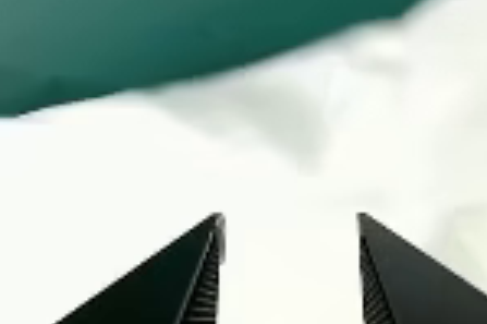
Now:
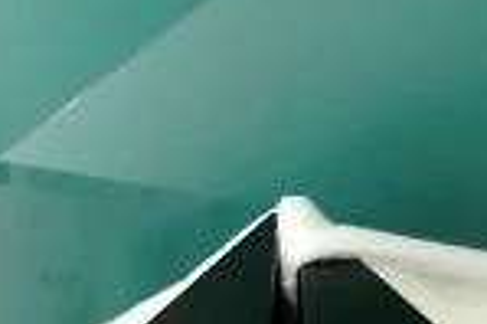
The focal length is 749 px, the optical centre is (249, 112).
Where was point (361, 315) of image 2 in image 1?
on the gripper
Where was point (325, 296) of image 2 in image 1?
on the gripper
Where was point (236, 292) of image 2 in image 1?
on the gripper
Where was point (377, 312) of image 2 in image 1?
on the gripper
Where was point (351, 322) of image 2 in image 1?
on the gripper
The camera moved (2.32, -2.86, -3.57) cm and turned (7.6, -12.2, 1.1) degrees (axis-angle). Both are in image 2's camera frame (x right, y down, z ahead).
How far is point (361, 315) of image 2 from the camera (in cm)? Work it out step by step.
In image 1: it moves with the camera, so can't triangulate
Depth by eye ~ 13.5 cm
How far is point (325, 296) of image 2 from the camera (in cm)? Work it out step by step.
In image 1: it moves with the camera, so can't triangulate
Depth by eye ~ 14.4 cm
